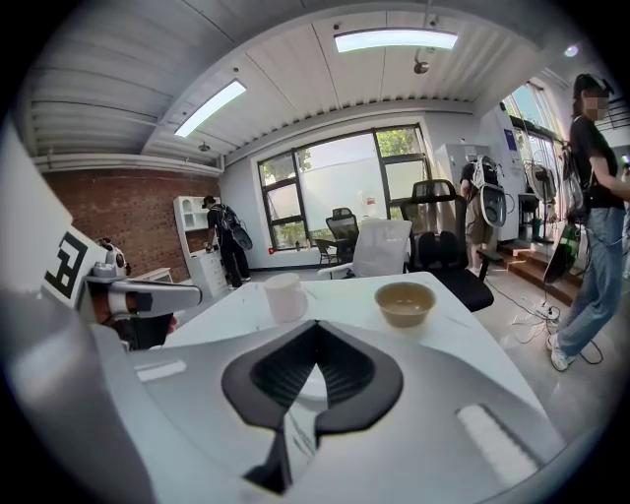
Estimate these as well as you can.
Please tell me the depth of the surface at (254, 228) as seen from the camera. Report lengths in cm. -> The surface at (254, 228) appears at a camera distance of 316.9 cm.
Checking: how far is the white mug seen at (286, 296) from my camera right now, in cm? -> The white mug seen at (286, 296) is at a depth of 29.8 cm.
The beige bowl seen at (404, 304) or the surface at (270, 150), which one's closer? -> The nearer to the camera, of the surface at (270, 150) and the beige bowl seen at (404, 304), is the beige bowl seen at (404, 304).
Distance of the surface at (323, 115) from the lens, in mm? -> Looking through the camera, the surface at (323, 115) is about 2186 mm away.
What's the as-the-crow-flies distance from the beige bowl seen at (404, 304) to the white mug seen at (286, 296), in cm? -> The distance from the beige bowl seen at (404, 304) to the white mug seen at (286, 296) is 25.3 cm.
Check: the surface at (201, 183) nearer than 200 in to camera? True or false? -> True.
